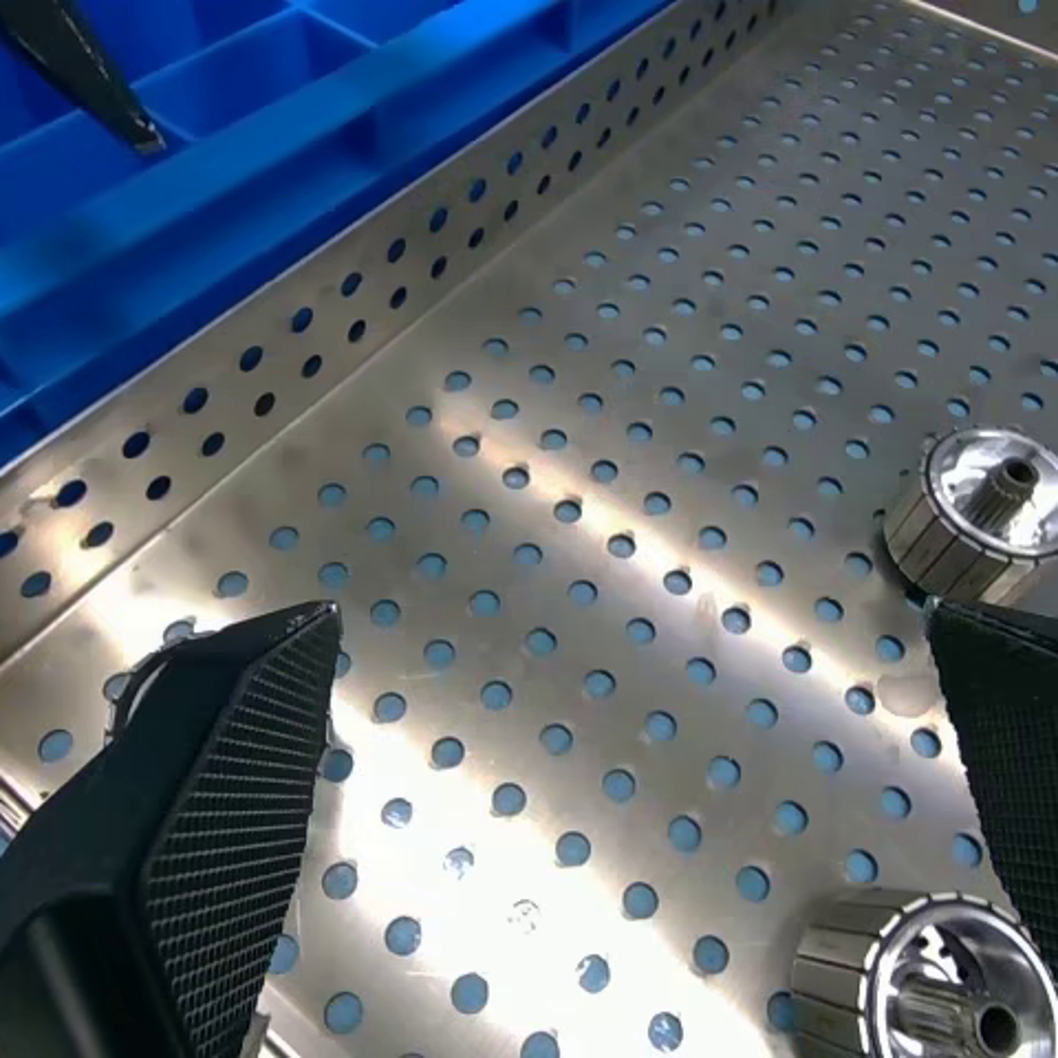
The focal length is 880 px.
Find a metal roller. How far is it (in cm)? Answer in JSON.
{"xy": [990, 508], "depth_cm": 19.2}
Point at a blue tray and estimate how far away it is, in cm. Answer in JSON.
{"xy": [29, 258], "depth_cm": 15.8}
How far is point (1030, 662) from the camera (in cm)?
8.2
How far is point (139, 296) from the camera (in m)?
0.177
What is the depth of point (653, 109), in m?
0.294
